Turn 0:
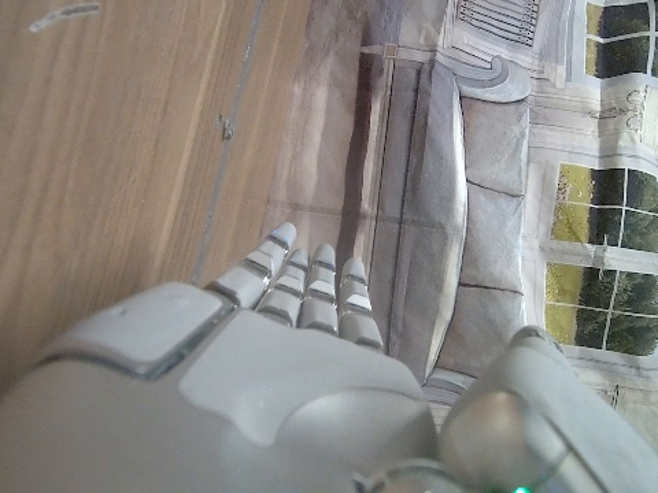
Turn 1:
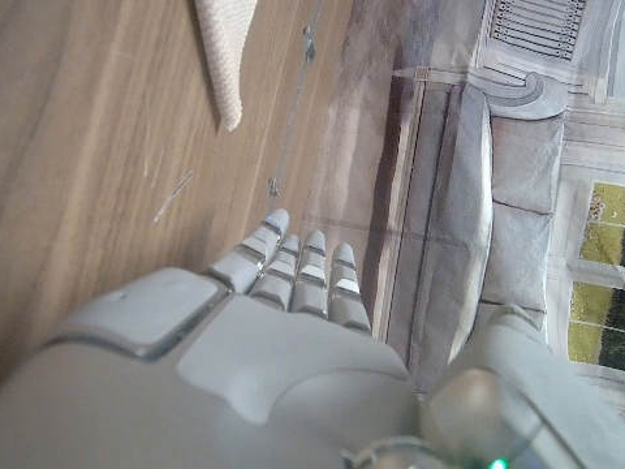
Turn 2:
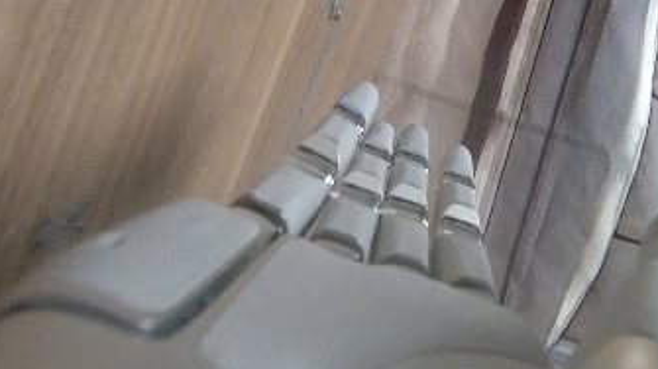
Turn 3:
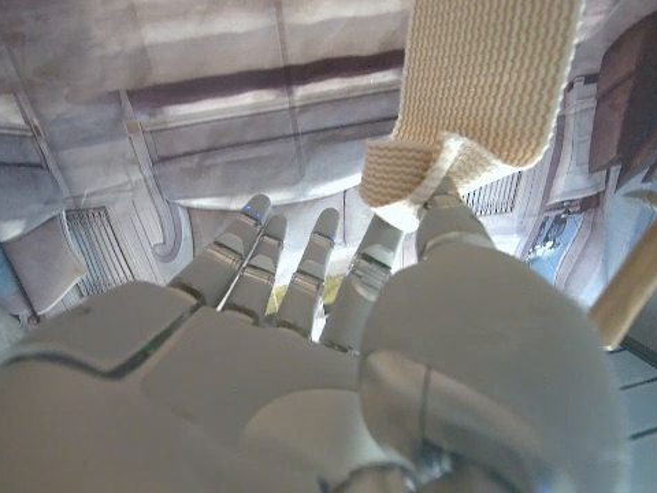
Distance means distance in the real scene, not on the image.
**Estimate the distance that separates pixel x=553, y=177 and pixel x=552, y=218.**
110 mm

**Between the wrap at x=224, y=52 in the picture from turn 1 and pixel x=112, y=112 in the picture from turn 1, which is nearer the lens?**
Pixel x=112, y=112 in the picture from turn 1

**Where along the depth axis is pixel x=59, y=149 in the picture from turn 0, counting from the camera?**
138 mm

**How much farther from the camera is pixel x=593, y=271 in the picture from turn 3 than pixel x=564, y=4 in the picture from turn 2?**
446 mm

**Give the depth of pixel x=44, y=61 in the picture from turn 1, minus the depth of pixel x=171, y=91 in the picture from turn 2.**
-117 mm

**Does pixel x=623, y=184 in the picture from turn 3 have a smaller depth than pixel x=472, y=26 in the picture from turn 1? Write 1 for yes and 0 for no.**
0

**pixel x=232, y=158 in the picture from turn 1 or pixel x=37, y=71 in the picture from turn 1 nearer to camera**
Pixel x=37, y=71 in the picture from turn 1

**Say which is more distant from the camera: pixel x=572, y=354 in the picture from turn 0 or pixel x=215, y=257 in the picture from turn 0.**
Pixel x=572, y=354 in the picture from turn 0

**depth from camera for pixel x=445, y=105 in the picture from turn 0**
593 mm

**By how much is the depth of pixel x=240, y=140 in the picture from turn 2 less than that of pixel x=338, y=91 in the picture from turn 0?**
325 mm

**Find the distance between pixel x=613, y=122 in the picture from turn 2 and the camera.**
514 mm

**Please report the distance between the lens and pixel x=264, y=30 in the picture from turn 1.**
237 mm

